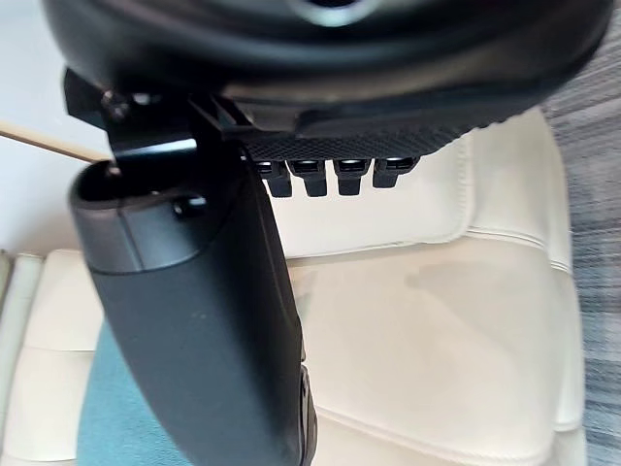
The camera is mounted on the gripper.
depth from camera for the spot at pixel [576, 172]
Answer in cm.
It's roughly 53.5 centimetres from the lens.
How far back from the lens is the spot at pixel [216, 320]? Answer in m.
Looks like 0.055 metres.
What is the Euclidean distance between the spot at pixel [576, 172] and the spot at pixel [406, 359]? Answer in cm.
I'd say 52.4 centimetres.
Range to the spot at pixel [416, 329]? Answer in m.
Close to 0.283 metres.
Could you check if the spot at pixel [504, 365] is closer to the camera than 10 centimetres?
No
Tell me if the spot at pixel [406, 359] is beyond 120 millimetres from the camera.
Yes
